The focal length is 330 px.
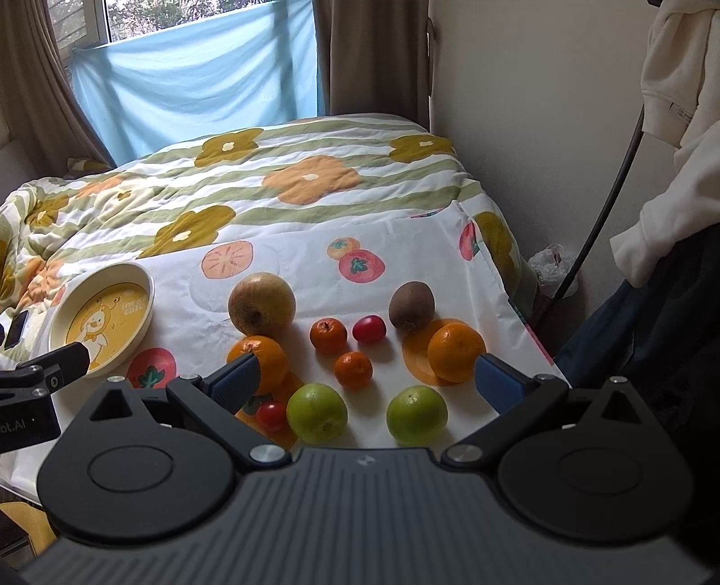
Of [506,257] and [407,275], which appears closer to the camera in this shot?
[407,275]

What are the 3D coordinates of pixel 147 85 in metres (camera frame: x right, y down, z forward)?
(-1.072, -0.954, 1.190)

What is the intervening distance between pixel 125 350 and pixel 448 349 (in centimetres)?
35.4

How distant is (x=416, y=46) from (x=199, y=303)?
1.427m

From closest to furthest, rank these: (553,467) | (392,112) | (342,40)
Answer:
(553,467) < (342,40) < (392,112)

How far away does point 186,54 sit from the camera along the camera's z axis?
1.166 metres

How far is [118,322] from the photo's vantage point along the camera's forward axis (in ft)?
1.201

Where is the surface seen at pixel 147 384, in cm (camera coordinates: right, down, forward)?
(-25.0, 12.1, 31.4)

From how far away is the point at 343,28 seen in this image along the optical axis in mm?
1138

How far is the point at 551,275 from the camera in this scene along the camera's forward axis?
797 mm

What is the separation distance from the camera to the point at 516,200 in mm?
1009

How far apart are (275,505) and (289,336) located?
0.332 meters

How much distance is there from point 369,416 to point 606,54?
846 mm

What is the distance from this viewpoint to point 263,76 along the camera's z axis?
1.364 meters

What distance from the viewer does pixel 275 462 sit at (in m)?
0.055

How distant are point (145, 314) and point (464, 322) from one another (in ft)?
1.250

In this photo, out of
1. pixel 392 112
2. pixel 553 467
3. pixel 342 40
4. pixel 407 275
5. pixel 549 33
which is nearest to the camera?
pixel 553 467

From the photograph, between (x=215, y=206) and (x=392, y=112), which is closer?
(x=215, y=206)

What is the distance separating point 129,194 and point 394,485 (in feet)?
4.271

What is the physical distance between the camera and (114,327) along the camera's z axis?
14.16 inches

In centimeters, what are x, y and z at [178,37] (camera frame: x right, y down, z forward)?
(-87.7, -113.5, 108.7)

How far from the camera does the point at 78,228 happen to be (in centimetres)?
87.5

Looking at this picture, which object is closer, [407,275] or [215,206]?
[407,275]
